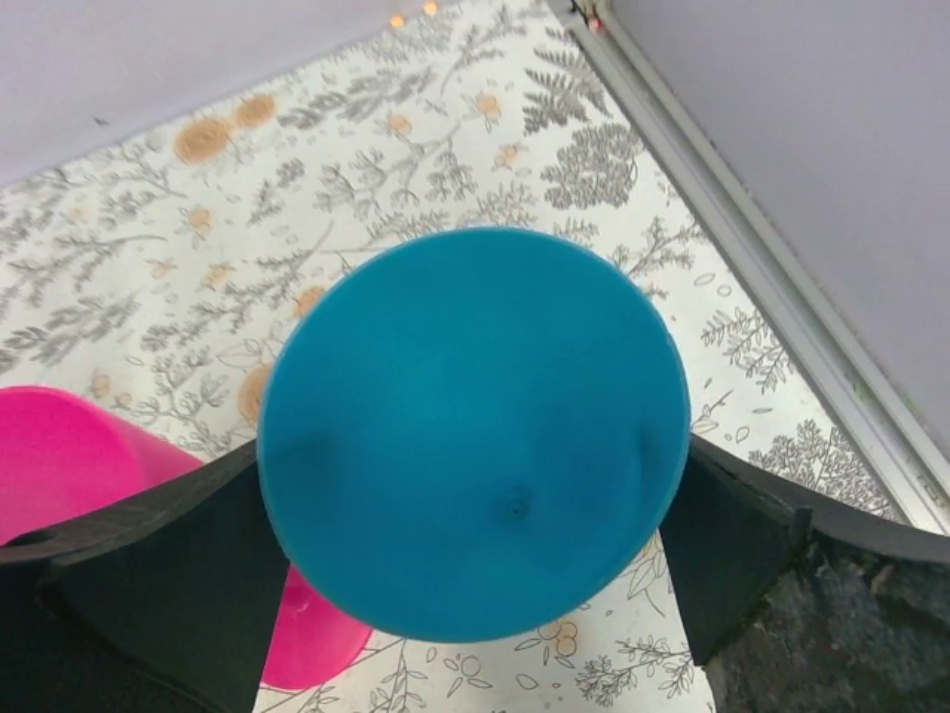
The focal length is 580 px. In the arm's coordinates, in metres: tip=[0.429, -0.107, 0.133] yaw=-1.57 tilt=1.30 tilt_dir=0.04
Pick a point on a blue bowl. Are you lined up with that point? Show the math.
Blue bowl: at (472, 444)
Going straight down, the gripper lands at: (477, 435)
Offset right in the image ≈ 0.002 m
Offset up in the image ≈ -0.007 m
Image right, in the arm's axes = (cos(yaw), sin(yaw)) = (cos(-1.57), sin(-1.57)) = (0.001, -1.000)
Image up, in the arm's axes = (-sin(yaw), cos(yaw)) = (1.000, 0.001)
Move = offset right * image right + offset up * image up = 0.002 * (0.001, -1.000) + (-0.007) * (1.000, 0.001) = (-0.007, -0.002) m
Goal = tip + move = (0.429, -0.107) + (-0.007, -0.002) = (0.422, -0.109) m
Distance to move = sqrt((-0.007)^2 + (-0.002)^2) = 0.007 m
Lined up (within 0.02 m)? 0.007 < 0.02, so yes
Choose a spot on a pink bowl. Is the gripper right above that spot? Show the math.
Pink bowl: at (74, 459)
Going straight down, the gripper lands at: (477, 435)
Offset right in the image ≈ -0.093 m
Offset up in the image ≈ -0.009 m
Image right, in the arm's axes = (cos(yaw), sin(yaw)) = (cos(-1.57), sin(-1.57)) = (0.001, -1.000)
Image up, in the arm's axes = (-sin(yaw), cos(yaw)) = (1.000, 0.001)
Move = offset right * image right + offset up * image up = -0.093 * (0.001, -1.000) + (-0.009) * (1.000, 0.001) = (-0.009, 0.093) m
Goal = tip + move = (0.429, -0.107) + (-0.009, 0.093) = (0.420, -0.014) m
Distance to move = sqrt((-0.009)^2 + 0.093^2) = 0.093 m
Lined up (within 0.02 m)? 0.093 >= 0.02, so no
